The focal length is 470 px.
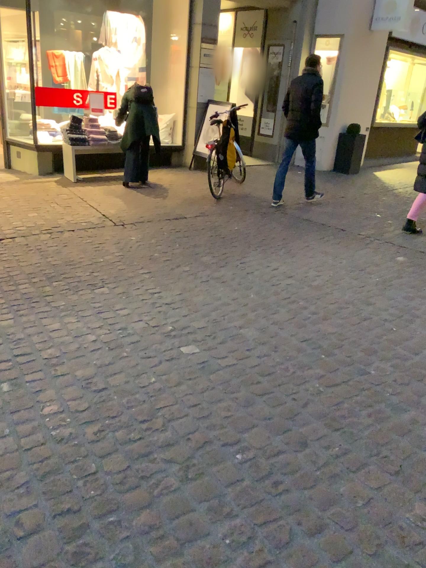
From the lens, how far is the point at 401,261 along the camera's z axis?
4062 mm

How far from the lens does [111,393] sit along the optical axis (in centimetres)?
214

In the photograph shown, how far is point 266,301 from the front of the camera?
3221 mm

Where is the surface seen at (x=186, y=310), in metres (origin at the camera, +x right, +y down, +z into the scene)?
(-0.17, 0.21, 3.04)

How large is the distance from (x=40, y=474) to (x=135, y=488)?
0.35 meters

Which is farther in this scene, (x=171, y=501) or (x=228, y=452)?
(x=228, y=452)

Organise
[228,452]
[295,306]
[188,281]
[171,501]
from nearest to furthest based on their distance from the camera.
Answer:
[171,501]
[228,452]
[295,306]
[188,281]

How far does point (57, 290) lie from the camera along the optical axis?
3309 mm

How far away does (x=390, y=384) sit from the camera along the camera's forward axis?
228cm

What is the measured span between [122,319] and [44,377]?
2.34 ft

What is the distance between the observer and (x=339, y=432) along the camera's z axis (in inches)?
75.7

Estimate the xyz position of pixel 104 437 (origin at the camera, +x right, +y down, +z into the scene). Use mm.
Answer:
(-425, 628, 1849)

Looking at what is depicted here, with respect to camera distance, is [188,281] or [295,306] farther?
[188,281]

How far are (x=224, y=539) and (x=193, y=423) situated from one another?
1.83 ft

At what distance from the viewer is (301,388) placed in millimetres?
2232

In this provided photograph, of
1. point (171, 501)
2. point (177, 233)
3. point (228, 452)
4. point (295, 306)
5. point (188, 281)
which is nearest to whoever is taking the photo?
point (171, 501)

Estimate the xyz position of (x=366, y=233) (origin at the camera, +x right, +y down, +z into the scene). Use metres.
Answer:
(1.62, -0.47, 4.93)

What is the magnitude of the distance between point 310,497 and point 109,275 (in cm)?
245

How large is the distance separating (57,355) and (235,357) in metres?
0.93

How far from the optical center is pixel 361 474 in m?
1.70

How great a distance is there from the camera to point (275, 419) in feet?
6.54

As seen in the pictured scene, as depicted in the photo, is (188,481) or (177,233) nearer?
(188,481)

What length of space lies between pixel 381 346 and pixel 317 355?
40cm
